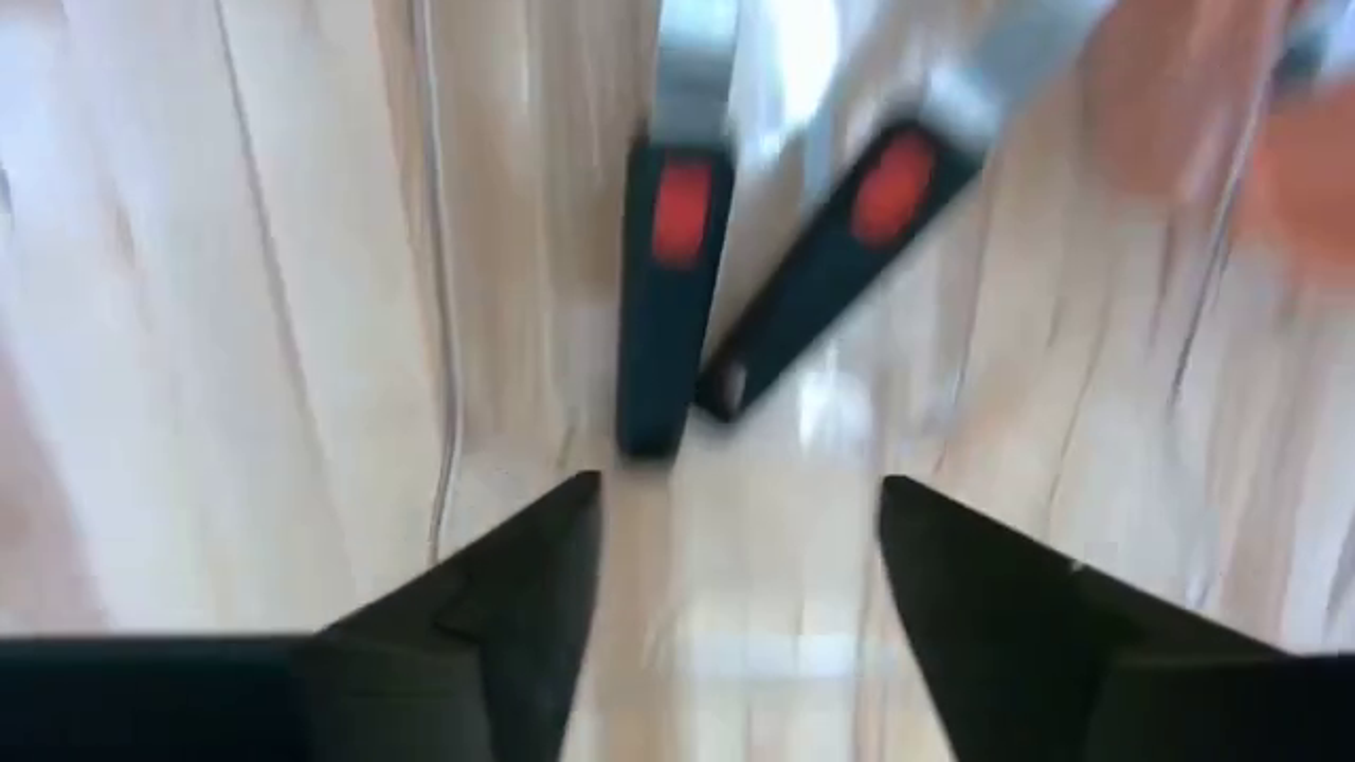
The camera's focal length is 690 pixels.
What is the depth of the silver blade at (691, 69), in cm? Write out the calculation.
Physical size ≈ 1.7 cm
Edge pixels: (657, 66), (731, 73)
Apparent size = sqrt((731 - 657)^2 + (73 - 66)^2) = 74 px
Depth = focal length * physical size / apparent size = 690 * 1.7 / 74 = 15.9 cm
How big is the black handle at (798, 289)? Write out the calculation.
Physical size ≈ 10.0 cm
Edge pixels: (696, 396), (944, 138)
Apparent size = sqrt((944 - 696)^2 + (396 - 138)^2) = 358 px
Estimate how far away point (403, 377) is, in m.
0.238
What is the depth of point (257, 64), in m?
0.205
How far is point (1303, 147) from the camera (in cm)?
21.1
